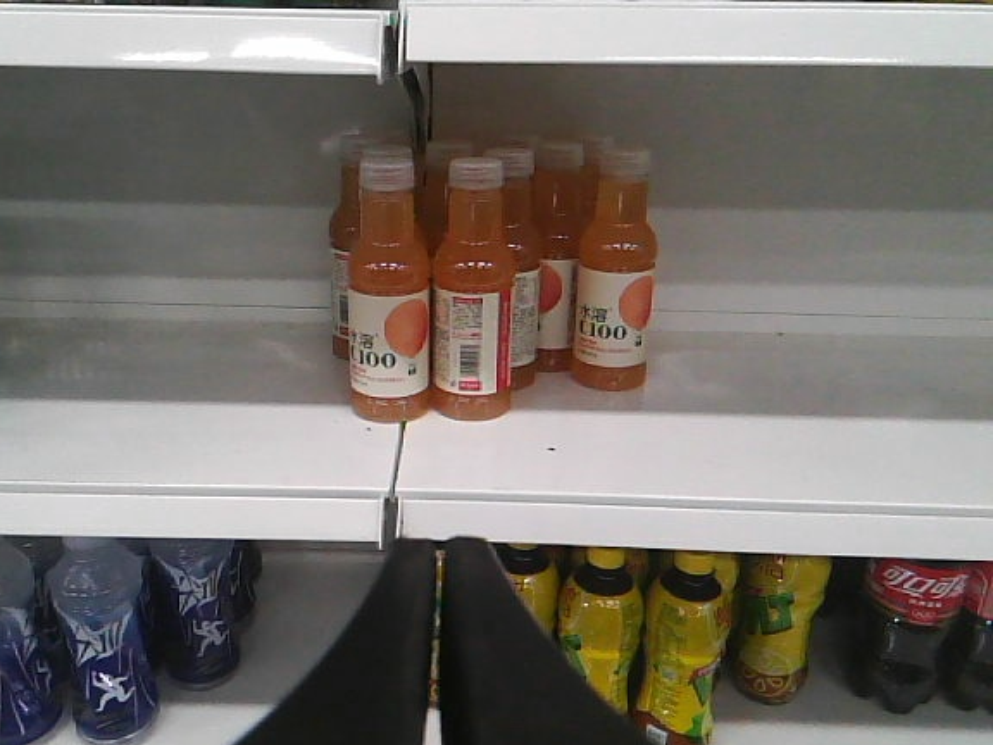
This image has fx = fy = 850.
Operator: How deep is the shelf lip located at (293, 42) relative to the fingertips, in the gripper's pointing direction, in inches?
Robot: 15.1
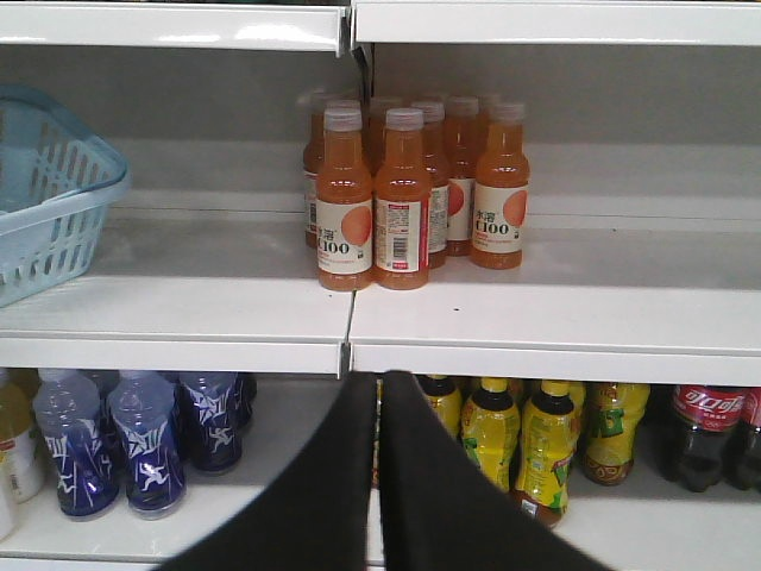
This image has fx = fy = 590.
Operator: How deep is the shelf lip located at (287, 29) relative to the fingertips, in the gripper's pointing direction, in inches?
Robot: 15.1
